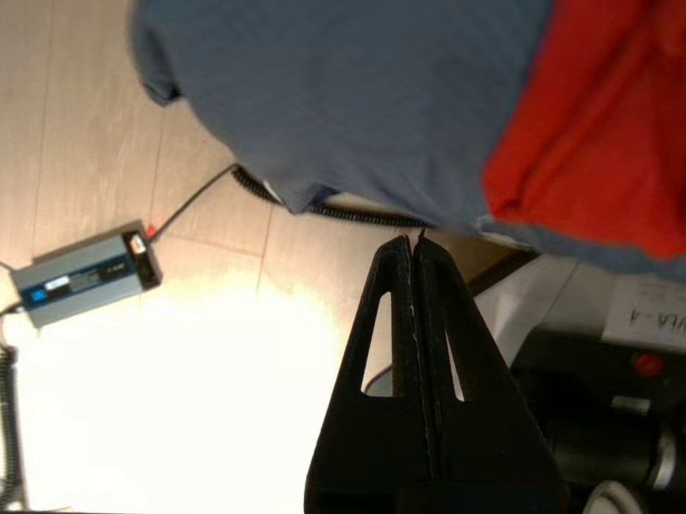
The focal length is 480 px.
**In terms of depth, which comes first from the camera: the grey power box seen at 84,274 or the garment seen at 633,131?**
The nearer one is the garment.

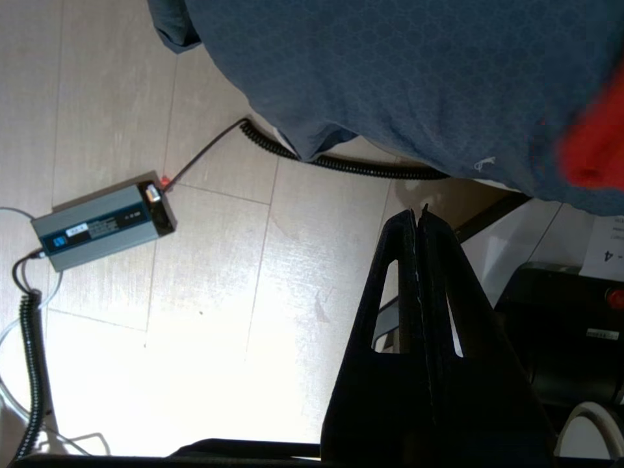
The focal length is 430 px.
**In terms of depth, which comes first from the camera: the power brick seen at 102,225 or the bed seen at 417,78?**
The nearer one is the bed.

